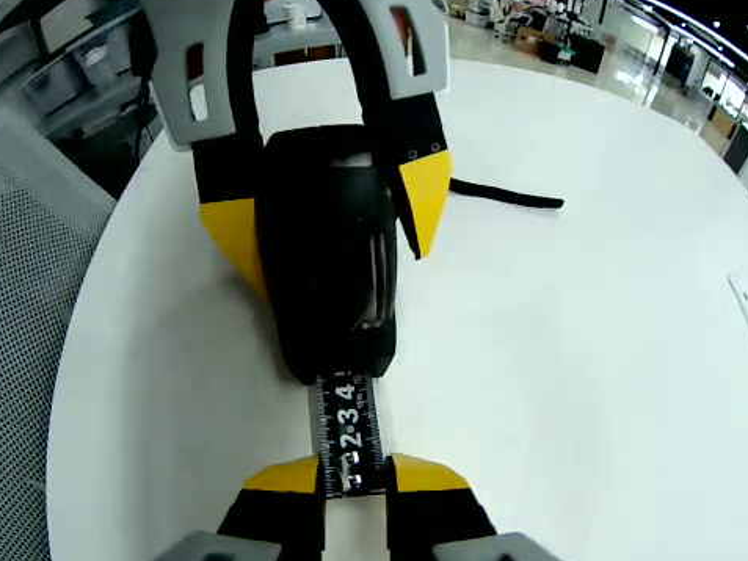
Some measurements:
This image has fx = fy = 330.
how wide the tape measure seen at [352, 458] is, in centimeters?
The tape measure seen at [352, 458]: about 2.4 cm.

